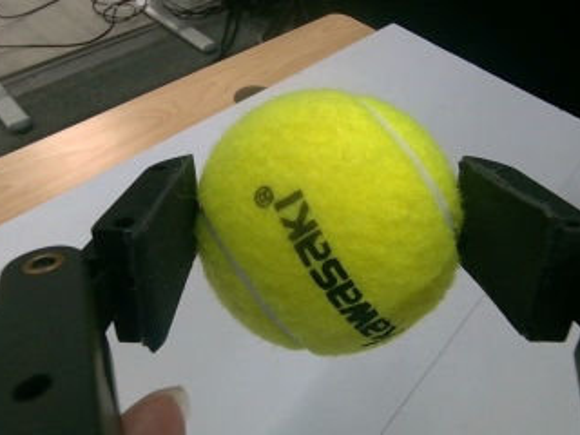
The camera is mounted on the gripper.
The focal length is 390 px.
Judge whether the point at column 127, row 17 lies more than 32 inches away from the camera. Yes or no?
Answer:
yes
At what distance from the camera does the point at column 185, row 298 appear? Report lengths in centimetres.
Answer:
around 28.0 centimetres
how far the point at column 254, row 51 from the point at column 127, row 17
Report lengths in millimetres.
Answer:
around 1734 millimetres
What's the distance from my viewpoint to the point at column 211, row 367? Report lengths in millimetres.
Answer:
around 252 millimetres
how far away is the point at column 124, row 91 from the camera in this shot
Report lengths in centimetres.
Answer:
around 155.7 centimetres
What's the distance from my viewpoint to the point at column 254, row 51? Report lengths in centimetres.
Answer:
around 53.2 centimetres
